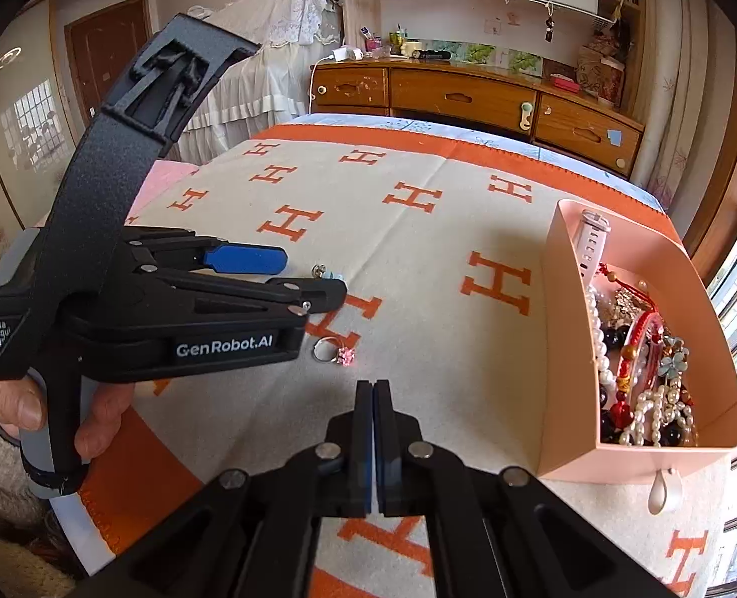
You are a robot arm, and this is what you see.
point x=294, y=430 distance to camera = 132 mm
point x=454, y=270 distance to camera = 198 mm
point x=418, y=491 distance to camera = 66 mm
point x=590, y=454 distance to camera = 74 mm
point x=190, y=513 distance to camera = 48 mm
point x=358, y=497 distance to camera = 63 mm
